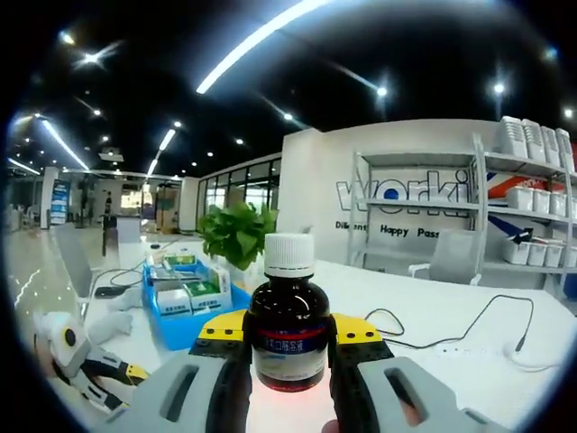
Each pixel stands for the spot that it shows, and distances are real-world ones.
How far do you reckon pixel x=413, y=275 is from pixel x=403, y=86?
About 2.33 metres

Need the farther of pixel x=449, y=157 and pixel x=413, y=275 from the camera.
Pixel x=449, y=157

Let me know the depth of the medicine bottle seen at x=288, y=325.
About 0.08 metres

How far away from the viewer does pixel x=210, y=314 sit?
About 0.31 metres

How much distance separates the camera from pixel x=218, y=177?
About 6.04 metres

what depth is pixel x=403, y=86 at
About 1.74 metres

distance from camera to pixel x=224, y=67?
About 1.44 metres

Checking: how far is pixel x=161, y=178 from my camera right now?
About 5.35 metres

